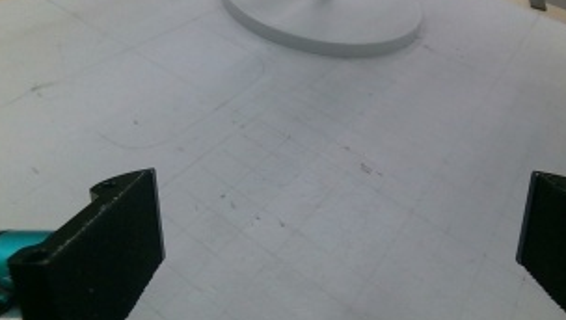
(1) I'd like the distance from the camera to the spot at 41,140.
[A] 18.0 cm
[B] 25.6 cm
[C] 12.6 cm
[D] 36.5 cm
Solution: B
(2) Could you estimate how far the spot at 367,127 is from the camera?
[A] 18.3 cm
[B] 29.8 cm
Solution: B
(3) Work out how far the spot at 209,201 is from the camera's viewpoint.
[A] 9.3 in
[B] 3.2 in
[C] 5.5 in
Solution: A
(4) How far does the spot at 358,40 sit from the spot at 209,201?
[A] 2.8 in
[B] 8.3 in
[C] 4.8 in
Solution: B
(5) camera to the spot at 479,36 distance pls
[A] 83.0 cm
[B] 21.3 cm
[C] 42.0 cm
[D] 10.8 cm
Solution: C
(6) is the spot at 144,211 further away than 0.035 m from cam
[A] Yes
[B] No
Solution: A
